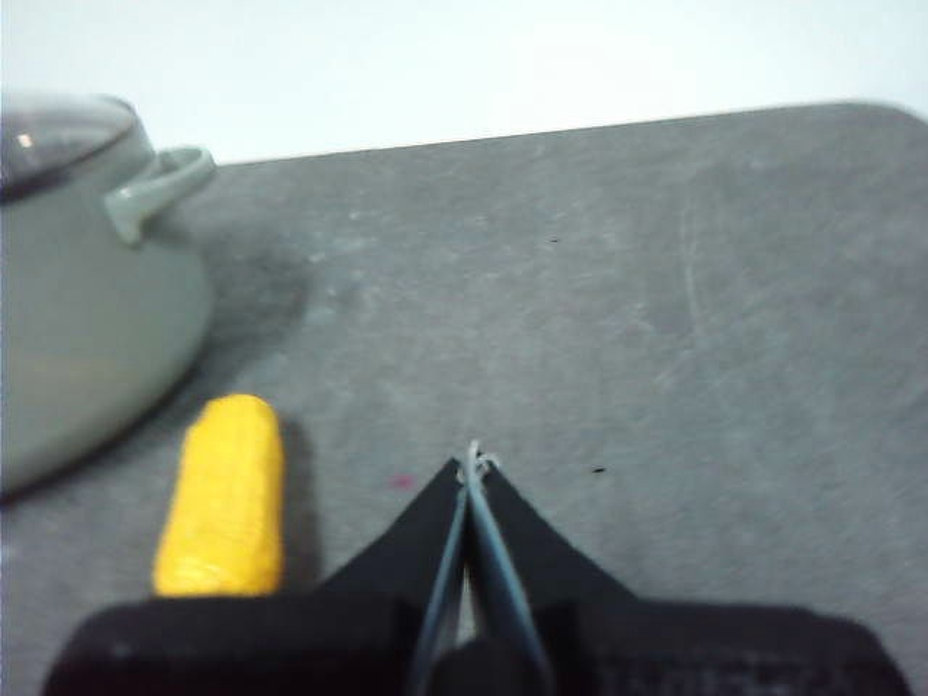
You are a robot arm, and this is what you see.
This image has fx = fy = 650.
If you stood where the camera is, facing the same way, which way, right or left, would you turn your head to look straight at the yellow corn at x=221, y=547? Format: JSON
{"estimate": "left"}
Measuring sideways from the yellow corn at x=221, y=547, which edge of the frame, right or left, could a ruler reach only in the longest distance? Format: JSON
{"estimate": "right"}
